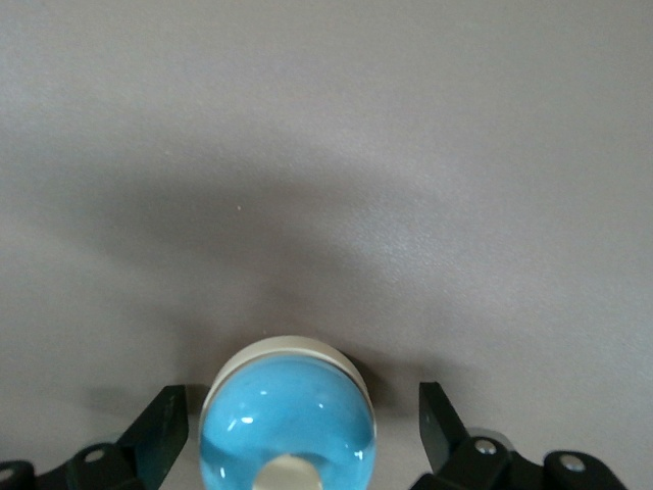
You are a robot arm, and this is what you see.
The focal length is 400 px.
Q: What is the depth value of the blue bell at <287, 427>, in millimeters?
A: Depth: 116 millimeters.
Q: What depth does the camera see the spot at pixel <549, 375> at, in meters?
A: Maybe 0.155 meters.
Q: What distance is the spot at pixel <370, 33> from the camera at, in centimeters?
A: Close to 14.0 centimeters.
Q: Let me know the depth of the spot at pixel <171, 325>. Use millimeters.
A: I'd estimate 144 millimeters.
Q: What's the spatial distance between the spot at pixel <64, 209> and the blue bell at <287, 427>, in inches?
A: Somewhere around 4.2 inches.
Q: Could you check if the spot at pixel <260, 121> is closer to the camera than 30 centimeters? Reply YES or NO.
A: YES
